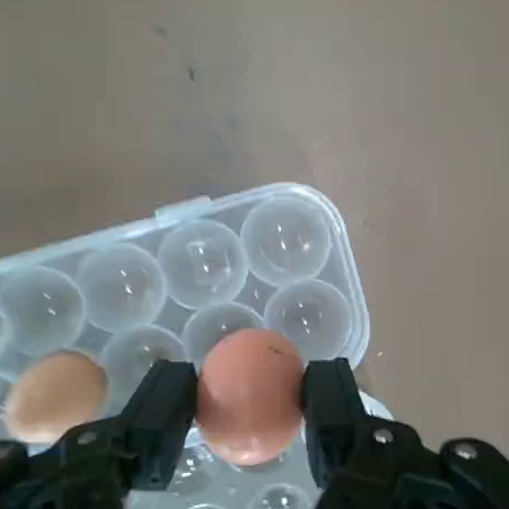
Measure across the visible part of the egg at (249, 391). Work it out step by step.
Actual span ≈ 4.1 cm
Edges: (246, 465), (252, 329)
Span in pixels = √((252 − 246)² + (465 − 329)²) = 136 px
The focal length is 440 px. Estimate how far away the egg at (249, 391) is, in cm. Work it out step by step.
Distance = focal length × actual span ÷ span in pixels = 440 × 4.1 ÷ 136 = 13.3 cm
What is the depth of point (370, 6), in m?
0.265
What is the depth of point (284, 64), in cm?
26.6
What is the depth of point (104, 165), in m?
0.267
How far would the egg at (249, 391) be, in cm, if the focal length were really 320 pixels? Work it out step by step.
Distance = focal length × actual span ÷ span in pixels = 320 × 4.1 ÷ 136 = 9.6 cm
